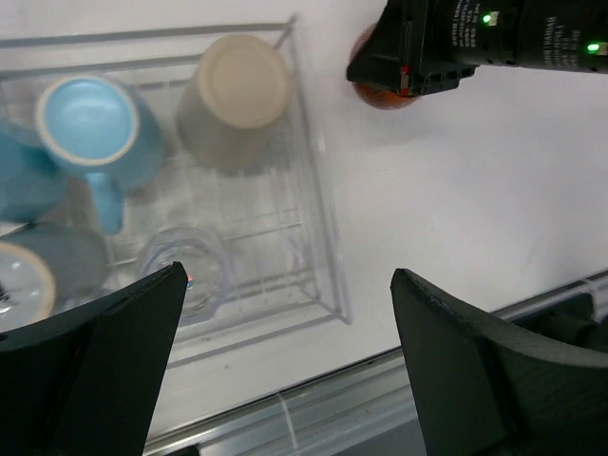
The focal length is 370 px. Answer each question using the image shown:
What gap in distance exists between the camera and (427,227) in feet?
1.591

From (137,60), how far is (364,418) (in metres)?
0.486

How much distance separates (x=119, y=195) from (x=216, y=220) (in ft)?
0.434

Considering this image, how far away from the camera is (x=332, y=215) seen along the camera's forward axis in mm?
444

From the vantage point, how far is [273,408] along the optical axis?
1.411 ft

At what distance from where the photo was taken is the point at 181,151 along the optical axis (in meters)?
0.389

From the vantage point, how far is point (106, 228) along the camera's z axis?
0.287 m

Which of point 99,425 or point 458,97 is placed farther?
point 458,97

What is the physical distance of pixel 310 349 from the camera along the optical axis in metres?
0.443

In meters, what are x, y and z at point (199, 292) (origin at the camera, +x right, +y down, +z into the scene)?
(-0.075, 0.045, 0.272)

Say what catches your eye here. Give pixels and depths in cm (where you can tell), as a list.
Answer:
- cream mug (237,95): 23.3 cm
- clear glass (189,269)

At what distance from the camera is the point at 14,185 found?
23.3 centimetres

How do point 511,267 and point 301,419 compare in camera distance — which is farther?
point 511,267

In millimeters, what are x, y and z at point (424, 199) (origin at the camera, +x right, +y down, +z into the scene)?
(158, -40, 482)

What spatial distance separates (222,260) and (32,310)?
124 mm

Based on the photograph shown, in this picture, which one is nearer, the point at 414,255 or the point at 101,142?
the point at 101,142

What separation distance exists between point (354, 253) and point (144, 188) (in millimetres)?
248

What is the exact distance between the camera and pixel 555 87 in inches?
21.35
